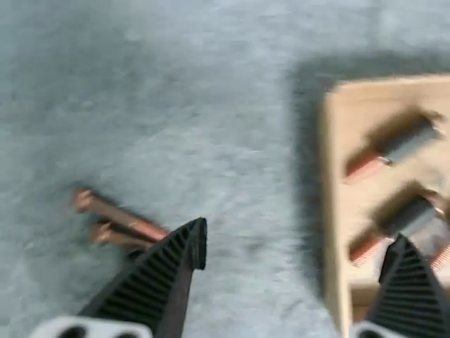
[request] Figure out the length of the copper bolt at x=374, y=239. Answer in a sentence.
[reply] My estimate is 1.2 in.
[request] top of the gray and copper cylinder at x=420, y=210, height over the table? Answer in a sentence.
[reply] Its top is 0.7 in up.
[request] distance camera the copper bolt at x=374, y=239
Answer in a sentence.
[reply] The camera is 8.7 in from the copper bolt at x=374, y=239.
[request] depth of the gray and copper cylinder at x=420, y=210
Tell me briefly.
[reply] Looks like 8.5 in.
